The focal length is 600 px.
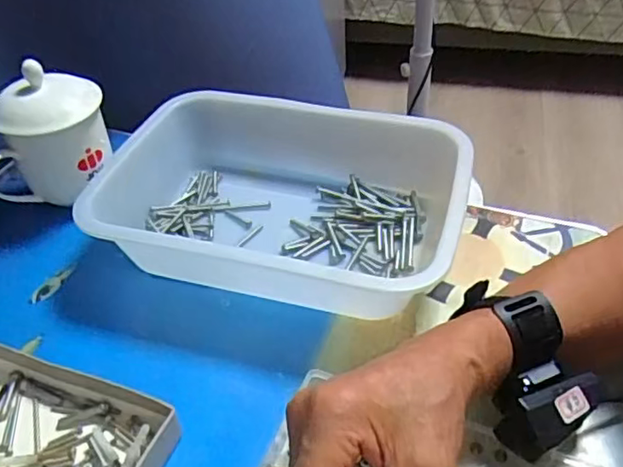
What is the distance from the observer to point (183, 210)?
536 mm

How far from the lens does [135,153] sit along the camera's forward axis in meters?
0.518

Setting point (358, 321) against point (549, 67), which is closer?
point (358, 321)

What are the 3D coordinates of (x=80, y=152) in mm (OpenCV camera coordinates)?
(-202, -71, 523)

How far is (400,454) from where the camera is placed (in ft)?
0.876

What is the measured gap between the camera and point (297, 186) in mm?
573

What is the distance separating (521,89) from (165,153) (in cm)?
130.2

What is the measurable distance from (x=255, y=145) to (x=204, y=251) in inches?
7.81

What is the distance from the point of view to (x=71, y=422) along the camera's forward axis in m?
0.394

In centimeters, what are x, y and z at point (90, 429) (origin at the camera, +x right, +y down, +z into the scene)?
(-14.3, 12.7, 38.8)

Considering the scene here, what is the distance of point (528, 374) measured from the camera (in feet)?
1.142

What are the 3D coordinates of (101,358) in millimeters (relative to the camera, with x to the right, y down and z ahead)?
(-155, 92, 441)

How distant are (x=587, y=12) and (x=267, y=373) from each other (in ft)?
4.502

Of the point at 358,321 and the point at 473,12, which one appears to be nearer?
the point at 358,321

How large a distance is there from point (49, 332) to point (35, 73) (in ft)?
0.702

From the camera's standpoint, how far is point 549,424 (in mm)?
330

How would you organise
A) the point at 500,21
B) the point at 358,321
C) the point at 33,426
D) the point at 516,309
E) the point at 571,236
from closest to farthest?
the point at 516,309
the point at 33,426
the point at 358,321
the point at 571,236
the point at 500,21

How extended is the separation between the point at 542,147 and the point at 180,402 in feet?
4.245

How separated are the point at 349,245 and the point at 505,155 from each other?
3.518 ft

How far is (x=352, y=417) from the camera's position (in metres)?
0.262

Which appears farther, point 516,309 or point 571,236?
point 571,236

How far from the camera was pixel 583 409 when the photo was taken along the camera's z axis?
34.2 cm

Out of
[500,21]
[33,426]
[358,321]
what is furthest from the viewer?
[500,21]
